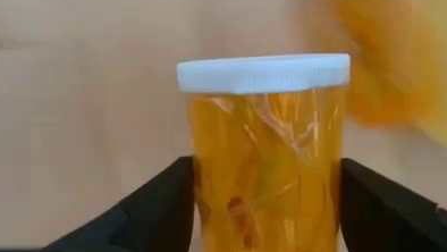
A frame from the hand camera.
The estimate for the length of the white cap at [265, 74] is 0.044 m.
The depth at the orange medicine bottle at [265, 195] is 0.090 m.
